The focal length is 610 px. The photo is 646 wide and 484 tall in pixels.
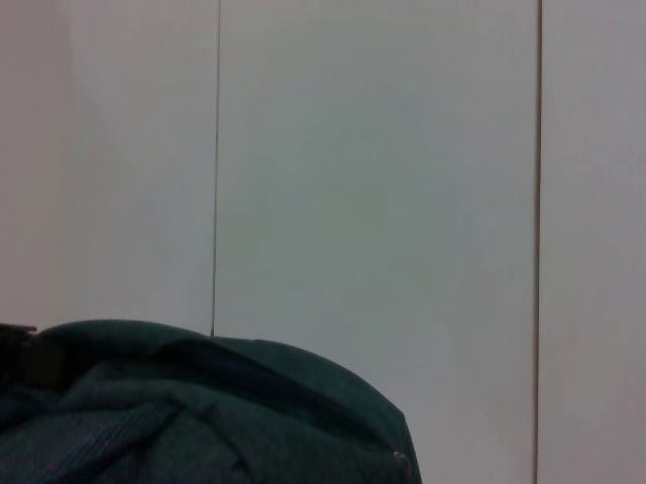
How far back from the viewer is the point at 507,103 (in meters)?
0.494

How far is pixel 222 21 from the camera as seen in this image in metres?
0.719

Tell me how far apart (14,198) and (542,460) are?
0.949 m

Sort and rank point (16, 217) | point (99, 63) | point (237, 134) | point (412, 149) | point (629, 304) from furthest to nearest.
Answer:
1. point (16, 217)
2. point (99, 63)
3. point (237, 134)
4. point (412, 149)
5. point (629, 304)

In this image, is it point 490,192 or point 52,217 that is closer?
point 490,192

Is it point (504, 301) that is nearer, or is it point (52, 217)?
point (504, 301)

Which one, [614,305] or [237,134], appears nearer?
[614,305]

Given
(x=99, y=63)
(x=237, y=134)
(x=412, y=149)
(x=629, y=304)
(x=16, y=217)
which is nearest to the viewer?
(x=629, y=304)

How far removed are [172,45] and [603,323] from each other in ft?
1.980

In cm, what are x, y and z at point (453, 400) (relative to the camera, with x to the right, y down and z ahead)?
(10.5, 13.3, 52.0)

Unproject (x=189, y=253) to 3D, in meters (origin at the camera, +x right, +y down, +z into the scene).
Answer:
(-0.173, 0.011, 0.751)

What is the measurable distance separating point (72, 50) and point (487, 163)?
0.714m

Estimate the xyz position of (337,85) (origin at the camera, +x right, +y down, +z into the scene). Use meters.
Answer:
(0.008, -0.158, 0.608)

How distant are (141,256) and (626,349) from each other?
23.55 inches

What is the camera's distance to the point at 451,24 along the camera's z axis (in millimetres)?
529

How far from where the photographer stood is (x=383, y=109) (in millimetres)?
572

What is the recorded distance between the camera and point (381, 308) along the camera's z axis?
1.865 feet

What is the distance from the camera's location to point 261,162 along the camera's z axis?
674 mm

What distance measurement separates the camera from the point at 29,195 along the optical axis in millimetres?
1022

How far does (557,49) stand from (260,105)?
325 mm

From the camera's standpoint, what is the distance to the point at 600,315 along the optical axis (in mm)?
446

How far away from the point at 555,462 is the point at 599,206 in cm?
19.5

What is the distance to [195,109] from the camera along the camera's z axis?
0.749 metres
